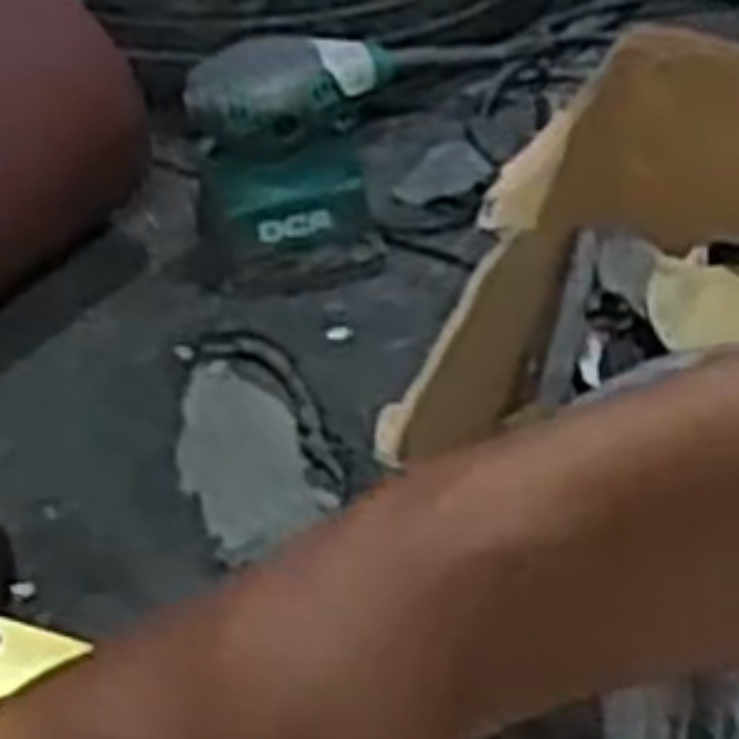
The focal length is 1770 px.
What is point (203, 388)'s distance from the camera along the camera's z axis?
1.057 m

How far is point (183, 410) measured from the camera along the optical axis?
1046 millimetres

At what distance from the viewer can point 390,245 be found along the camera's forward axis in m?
1.155

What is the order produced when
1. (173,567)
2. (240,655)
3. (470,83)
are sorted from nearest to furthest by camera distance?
(240,655), (173,567), (470,83)

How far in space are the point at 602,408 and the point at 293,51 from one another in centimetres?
85.6

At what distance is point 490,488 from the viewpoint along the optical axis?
0.892ft

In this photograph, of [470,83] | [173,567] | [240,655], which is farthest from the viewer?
[470,83]

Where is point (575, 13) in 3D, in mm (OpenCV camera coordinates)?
(144, -250, 1303)

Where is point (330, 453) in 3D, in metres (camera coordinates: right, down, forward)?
(-0.022, 0.047, 1.000)

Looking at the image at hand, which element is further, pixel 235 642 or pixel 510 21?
pixel 510 21

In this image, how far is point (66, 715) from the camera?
26.3cm

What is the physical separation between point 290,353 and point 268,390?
29mm

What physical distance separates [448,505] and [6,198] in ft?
2.770

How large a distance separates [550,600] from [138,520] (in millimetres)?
687

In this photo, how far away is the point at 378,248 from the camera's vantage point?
1.149 m

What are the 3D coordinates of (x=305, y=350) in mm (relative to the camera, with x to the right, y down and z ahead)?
(-39, -11, 1071)

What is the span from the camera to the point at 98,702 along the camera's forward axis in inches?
10.36

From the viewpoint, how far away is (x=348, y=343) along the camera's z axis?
3.538 feet

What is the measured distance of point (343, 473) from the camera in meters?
0.994

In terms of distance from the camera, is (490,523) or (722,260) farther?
(722,260)

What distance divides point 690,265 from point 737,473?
2.370 feet

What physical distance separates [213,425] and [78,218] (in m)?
0.167

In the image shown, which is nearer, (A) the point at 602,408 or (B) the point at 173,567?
(A) the point at 602,408
